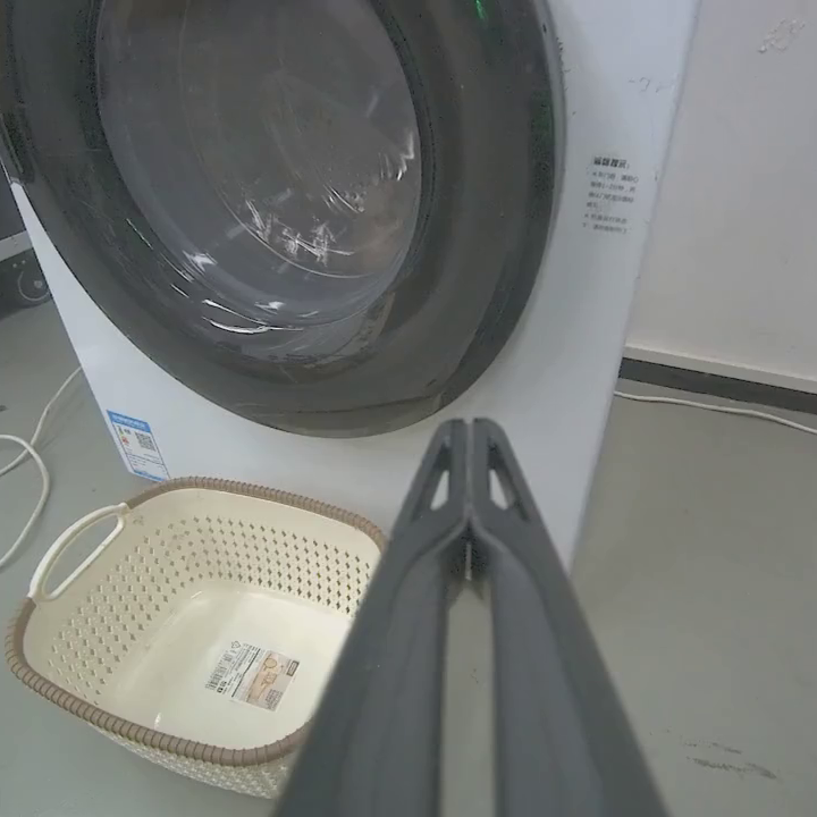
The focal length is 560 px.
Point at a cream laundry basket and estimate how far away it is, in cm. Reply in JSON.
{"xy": [178, 645], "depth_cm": 59.2}
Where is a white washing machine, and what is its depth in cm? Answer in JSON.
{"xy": [335, 179], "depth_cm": 45.4}
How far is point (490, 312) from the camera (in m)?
0.369
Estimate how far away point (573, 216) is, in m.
0.370
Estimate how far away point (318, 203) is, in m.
0.474
